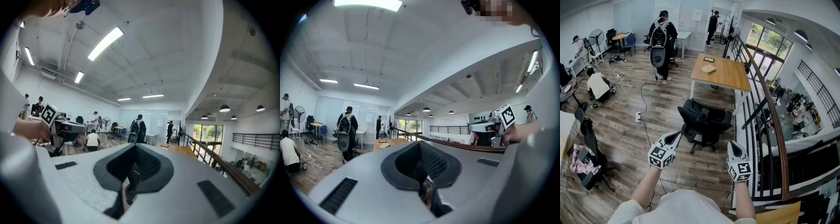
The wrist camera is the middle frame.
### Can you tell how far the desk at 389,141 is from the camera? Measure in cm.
Around 172.9 cm.

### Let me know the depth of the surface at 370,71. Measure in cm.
Around 248.3 cm.

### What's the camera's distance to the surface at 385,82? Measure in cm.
Close to 348.6 cm.

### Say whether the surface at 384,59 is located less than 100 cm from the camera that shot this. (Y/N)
N

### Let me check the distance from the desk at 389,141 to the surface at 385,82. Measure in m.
Best guess: 3.322 m.

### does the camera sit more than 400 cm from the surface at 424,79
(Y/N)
N

